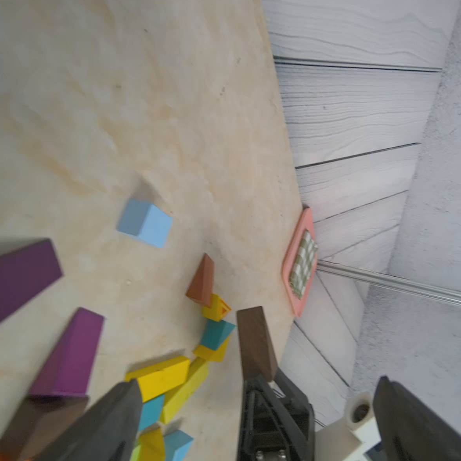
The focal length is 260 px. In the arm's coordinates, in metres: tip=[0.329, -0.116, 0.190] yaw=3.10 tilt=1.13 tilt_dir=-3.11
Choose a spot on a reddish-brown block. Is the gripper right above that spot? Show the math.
Reddish-brown block: at (200, 287)
Where the gripper would land: (10, 282)
Offset right in the image ≈ 0.171 m
Offset up in the image ≈ -0.101 m
Image right, in the arm's axes = (cos(yaw), sin(yaw)) = (cos(3.10), sin(3.10)) = (-0.999, 0.042)
Image up, in the arm's axes = (-sin(yaw), cos(yaw)) = (-0.042, -0.999)
Move = offset right * image right + offset up * image up = 0.171 * (-0.999, 0.042) + (-0.101) * (-0.042, -0.999) = (-0.167, 0.108) m
Target = tip + move = (0.329, -0.116) + (-0.167, 0.108) = (0.162, -0.008) m
Length of the move = sqrt((-0.167)^2 + 0.108^2) = 0.199 m
Lined up (within 0.02 m)? 0.199 >= 0.02, so no
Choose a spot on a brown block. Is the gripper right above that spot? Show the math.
Brown block: at (255, 344)
Where the gripper would land: (10, 282)
Offset right in the image ≈ 0.104 m
Offset up in the image ≈ -0.088 m
Image right, in the arm's axes = (cos(yaw), sin(yaw)) = (cos(3.10), sin(3.10)) = (-0.999, 0.042)
Image up, in the arm's axes = (-sin(yaw), cos(yaw)) = (-0.042, -0.999)
Move = offset right * image right + offset up * image up = 0.104 * (-0.999, 0.042) + (-0.088) * (-0.042, -0.999) = (-0.100, 0.092) m
Target = tip + move = (0.329, -0.116) + (-0.100, 0.092) = (0.229, -0.024) m
Length of the move = sqrt((-0.100)^2 + 0.092^2) = 0.136 m
Lined up (within 0.02 m)? 0.136 >= 0.02, so no
